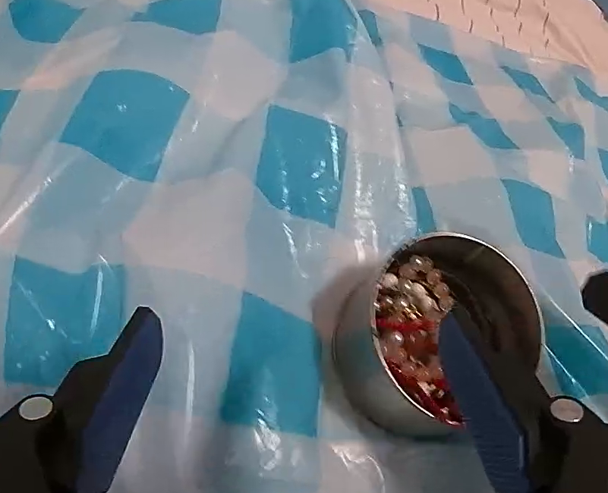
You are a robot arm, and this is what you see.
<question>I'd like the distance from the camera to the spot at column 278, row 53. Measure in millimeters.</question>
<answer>281</answer>
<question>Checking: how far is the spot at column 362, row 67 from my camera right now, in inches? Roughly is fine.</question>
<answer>11</answer>
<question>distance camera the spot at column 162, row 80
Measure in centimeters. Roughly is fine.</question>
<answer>23</answer>
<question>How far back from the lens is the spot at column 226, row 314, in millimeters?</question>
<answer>188</answer>
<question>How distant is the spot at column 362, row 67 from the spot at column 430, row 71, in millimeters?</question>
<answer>148</answer>
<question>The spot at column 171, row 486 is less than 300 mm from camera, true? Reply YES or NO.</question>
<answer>YES</answer>
